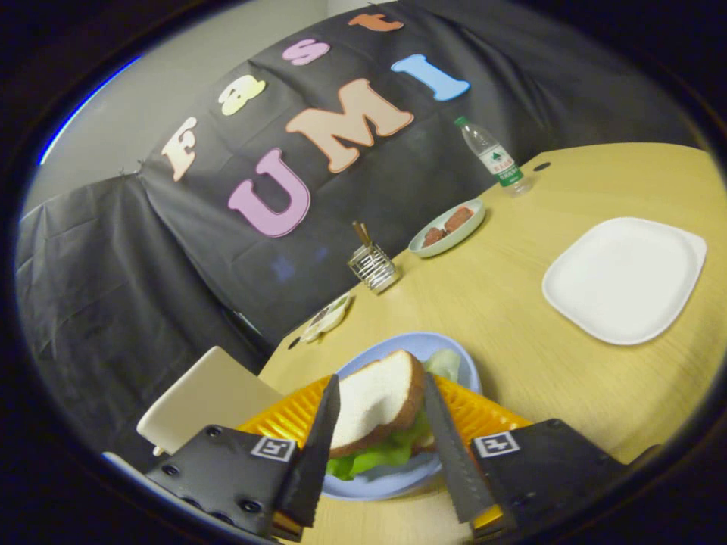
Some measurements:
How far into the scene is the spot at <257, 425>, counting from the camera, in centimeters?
8.2 centimeters
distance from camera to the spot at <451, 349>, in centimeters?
19.8 centimeters
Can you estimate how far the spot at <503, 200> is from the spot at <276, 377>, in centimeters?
77.3 centimeters
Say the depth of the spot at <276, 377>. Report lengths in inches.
23.3 inches
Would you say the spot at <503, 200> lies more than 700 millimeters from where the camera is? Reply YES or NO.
NO
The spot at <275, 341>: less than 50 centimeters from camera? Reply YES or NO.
NO
